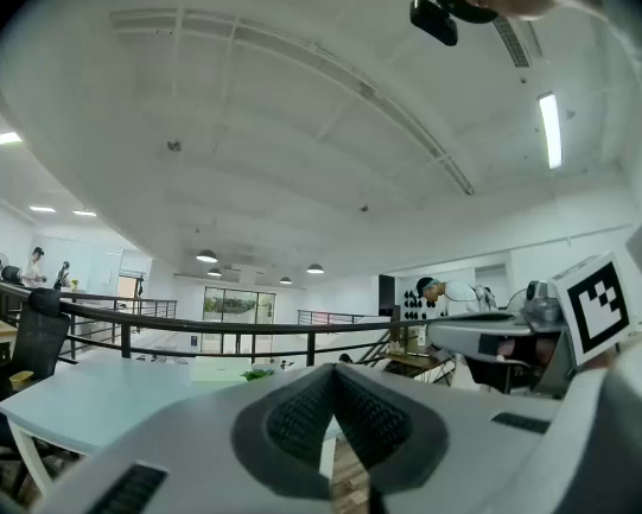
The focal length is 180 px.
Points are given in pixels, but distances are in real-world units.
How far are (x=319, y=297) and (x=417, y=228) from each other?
15.610 feet

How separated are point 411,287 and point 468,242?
10.090 ft

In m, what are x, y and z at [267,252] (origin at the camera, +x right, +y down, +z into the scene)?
(-2.130, -0.207, 7.048)

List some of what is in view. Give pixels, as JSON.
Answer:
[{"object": "potted plant", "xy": [259, 375]}]

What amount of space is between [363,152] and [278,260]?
18.566 ft

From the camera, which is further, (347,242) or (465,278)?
(347,242)

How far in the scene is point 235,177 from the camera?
3432mm

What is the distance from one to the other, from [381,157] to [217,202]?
387.0 cm

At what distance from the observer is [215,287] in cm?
681.0

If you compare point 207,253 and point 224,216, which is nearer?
point 207,253

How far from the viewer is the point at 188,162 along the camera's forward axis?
9.416 feet

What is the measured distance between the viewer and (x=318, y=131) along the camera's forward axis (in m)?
2.450

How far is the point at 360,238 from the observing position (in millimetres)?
5527

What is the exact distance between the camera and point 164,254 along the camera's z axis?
14.937 feet

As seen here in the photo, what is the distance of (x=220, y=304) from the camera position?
264.87 inches

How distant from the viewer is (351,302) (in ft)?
19.409

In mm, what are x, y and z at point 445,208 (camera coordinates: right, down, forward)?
(2672, -1113, 3381)

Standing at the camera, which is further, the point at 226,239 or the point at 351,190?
the point at 226,239
